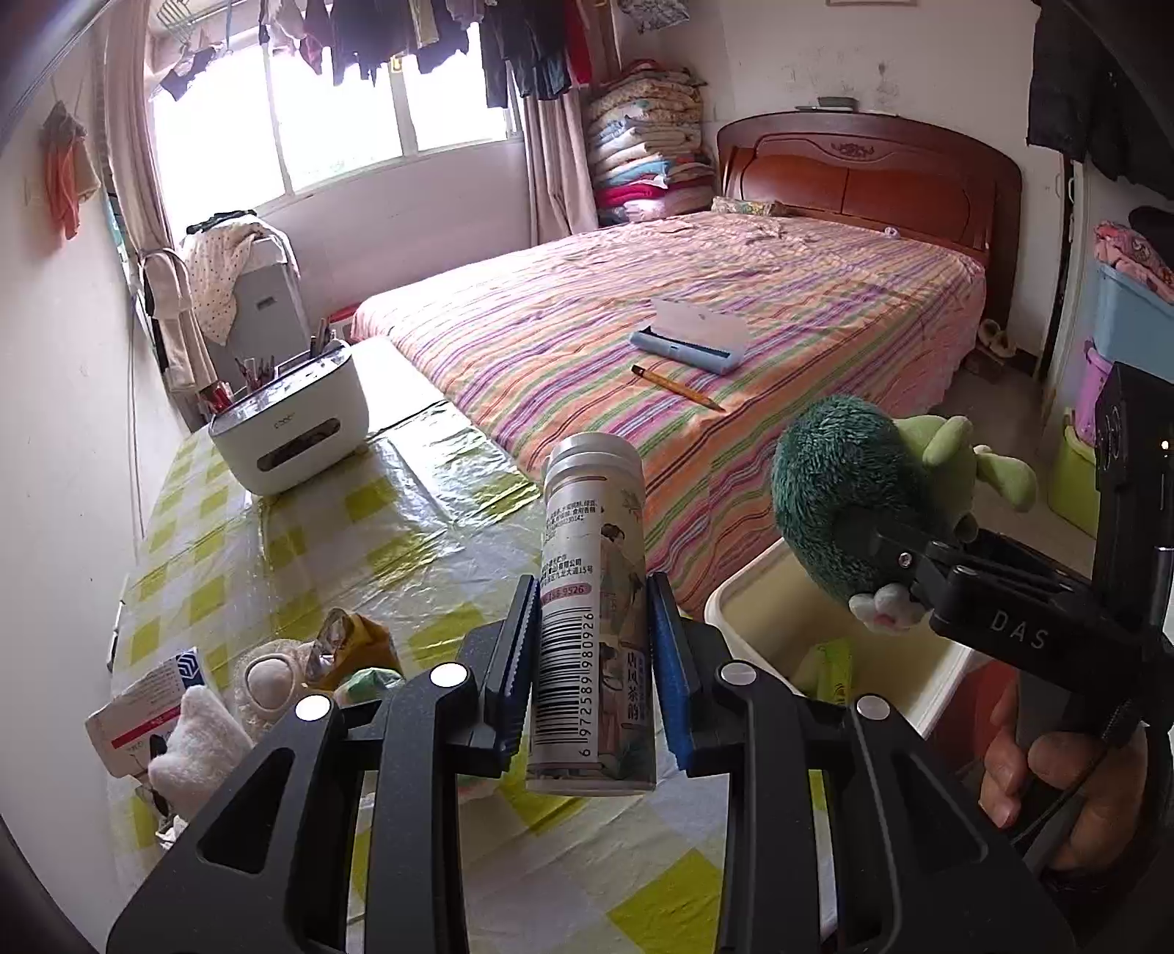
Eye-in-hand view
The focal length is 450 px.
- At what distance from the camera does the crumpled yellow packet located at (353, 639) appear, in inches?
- about 8.9 in
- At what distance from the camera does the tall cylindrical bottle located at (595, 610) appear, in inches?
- about 4.0 in
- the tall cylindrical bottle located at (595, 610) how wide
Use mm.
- about 25 mm
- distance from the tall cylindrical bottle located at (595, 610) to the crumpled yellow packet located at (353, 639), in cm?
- about 19.7 cm
